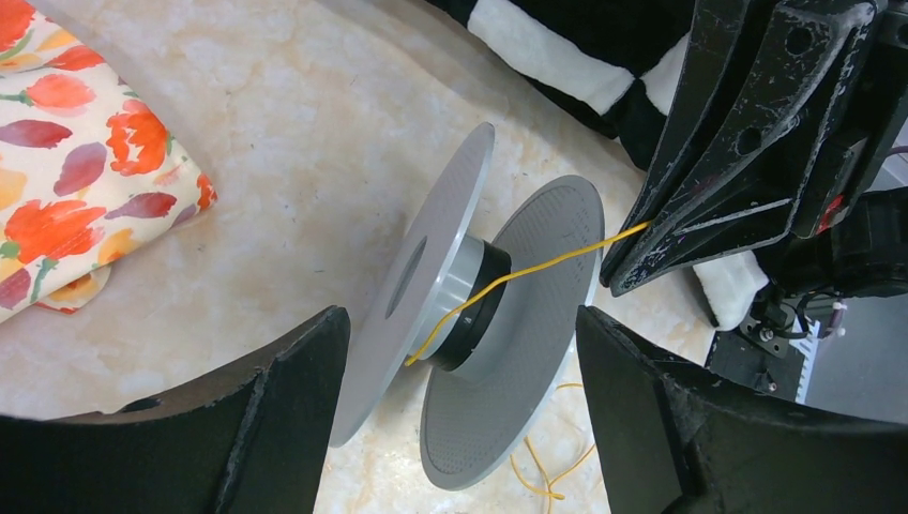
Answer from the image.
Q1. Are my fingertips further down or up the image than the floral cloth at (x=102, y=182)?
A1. In the image, the fingertips appear further down.

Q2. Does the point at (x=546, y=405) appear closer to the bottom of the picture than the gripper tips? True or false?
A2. True.

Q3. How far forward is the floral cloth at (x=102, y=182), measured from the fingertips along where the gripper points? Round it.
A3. Close to 13 centimetres.

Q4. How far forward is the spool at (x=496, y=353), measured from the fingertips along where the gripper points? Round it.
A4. Close to 4 centimetres.

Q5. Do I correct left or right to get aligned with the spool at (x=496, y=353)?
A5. Should be right.

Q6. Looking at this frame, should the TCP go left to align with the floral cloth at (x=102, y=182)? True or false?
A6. true

